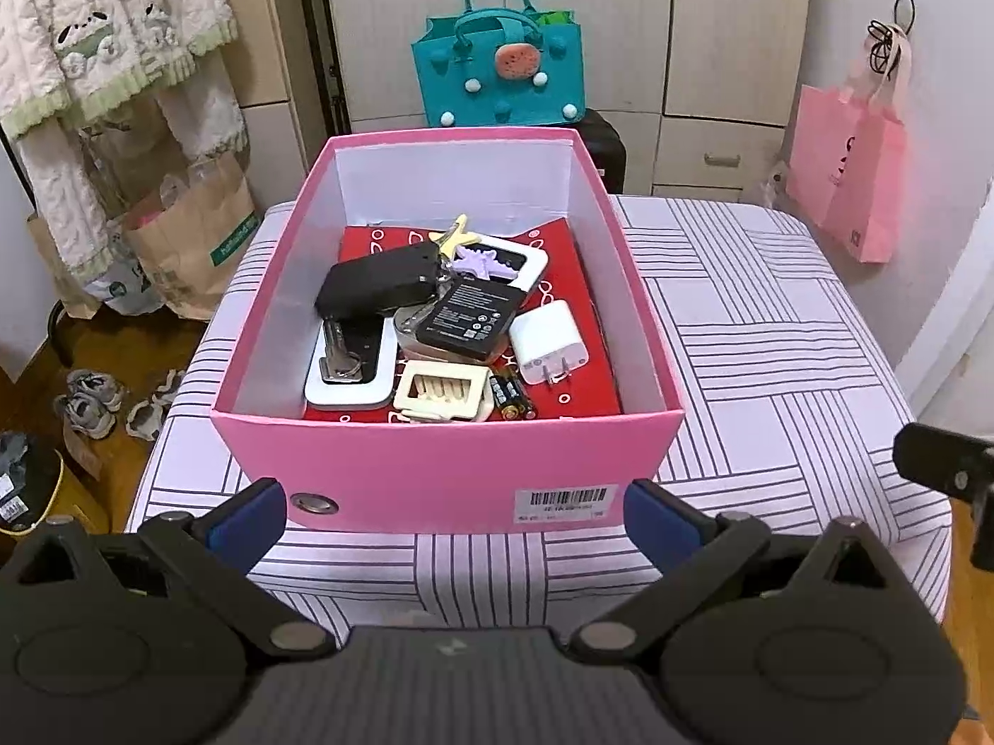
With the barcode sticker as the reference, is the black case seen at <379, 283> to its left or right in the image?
left

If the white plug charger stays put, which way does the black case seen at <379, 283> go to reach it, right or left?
right

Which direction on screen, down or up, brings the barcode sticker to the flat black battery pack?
up

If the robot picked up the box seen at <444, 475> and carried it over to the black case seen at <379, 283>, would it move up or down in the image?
up

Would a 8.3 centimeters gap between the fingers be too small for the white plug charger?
no

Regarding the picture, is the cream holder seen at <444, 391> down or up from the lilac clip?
down

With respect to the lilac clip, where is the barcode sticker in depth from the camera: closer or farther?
closer

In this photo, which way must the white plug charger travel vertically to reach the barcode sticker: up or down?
down

